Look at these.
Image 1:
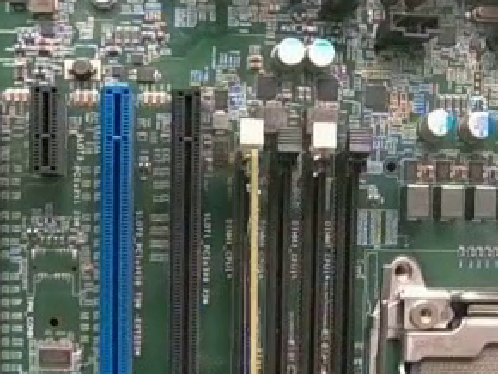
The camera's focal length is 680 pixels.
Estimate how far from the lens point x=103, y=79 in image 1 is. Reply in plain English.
The camera is 0.207 m from point x=103, y=79 in image 1.
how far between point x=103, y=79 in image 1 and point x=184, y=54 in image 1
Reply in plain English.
About 0.026 m.
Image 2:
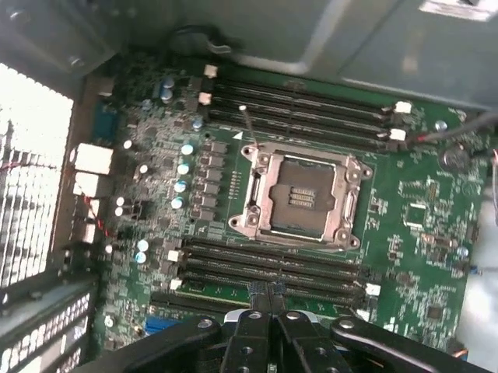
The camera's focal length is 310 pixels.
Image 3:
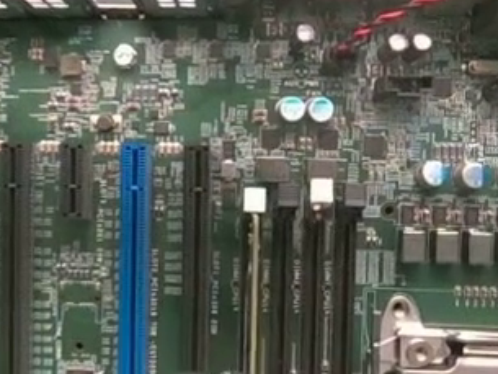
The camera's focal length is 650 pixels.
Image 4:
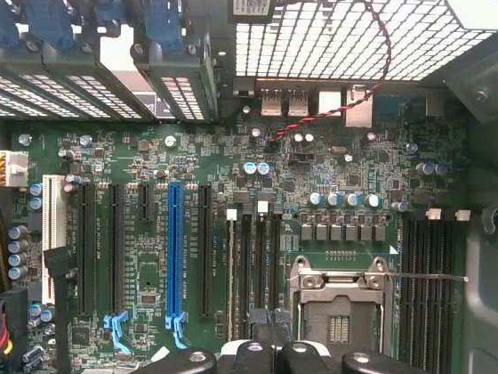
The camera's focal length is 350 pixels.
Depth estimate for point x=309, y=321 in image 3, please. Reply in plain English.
It's about 0.217 m away.
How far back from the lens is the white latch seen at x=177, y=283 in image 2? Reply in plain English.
Around 0.219 m.
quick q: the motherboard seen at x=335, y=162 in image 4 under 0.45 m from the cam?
Yep
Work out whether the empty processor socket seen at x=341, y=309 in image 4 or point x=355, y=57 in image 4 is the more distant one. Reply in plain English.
The empty processor socket seen at x=341, y=309 in image 4 is deeper.
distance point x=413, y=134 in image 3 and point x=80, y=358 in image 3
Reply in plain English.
About 0.135 m.
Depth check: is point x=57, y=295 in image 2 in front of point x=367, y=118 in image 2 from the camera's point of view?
Yep
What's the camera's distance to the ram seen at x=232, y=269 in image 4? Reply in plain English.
Around 0.242 m.
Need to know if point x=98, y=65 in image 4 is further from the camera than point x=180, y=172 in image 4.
Nope
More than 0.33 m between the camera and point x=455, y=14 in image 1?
Nope
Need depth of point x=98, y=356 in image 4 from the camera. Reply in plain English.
About 0.241 m from the camera.
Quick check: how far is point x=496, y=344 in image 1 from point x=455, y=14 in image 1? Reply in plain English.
approx 0.103 m
